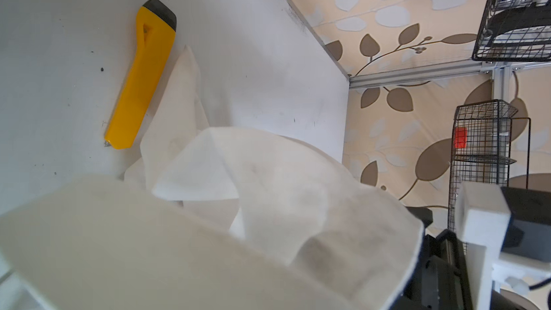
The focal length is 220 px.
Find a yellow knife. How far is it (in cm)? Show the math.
Position in the image: (141, 74)
Edges: (123, 148), (162, 3)
Size in pixels = √((162 − 123)² + (148 − 3)²) = 150 px
Physical size ≈ 15.5 cm
Depth = focal length × physical size ÷ size in pixels = 220 × 15.5 ÷ 150 = 22.7 cm
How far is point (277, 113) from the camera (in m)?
0.446
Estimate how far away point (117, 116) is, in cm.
22.1
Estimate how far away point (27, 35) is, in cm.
17.6
